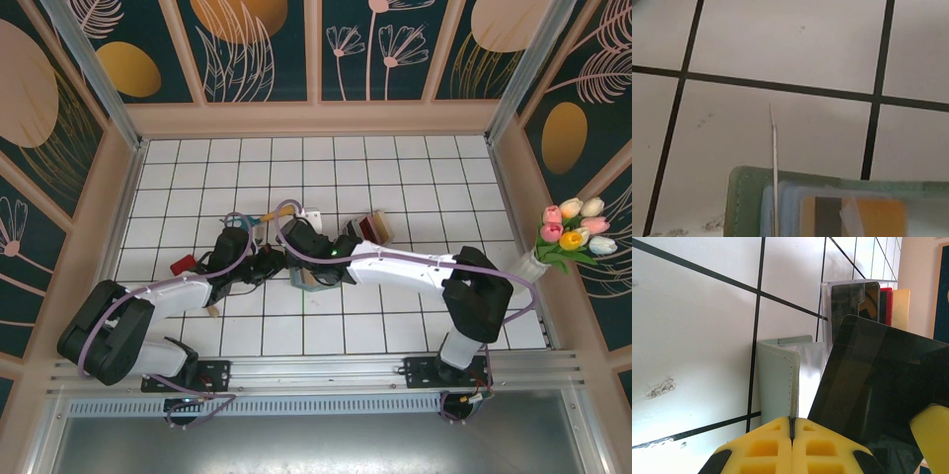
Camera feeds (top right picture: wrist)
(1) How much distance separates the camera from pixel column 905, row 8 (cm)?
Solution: Approximately 21.9 cm.
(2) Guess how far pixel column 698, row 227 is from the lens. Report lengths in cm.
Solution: Looks like 21.8 cm.
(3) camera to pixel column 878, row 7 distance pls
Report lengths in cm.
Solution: It's 22.2 cm away.
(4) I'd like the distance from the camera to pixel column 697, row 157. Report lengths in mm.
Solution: Looks like 225 mm.
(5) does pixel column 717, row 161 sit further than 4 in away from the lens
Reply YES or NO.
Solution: YES
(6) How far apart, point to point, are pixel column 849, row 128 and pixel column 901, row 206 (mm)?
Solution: It's about 41 mm.
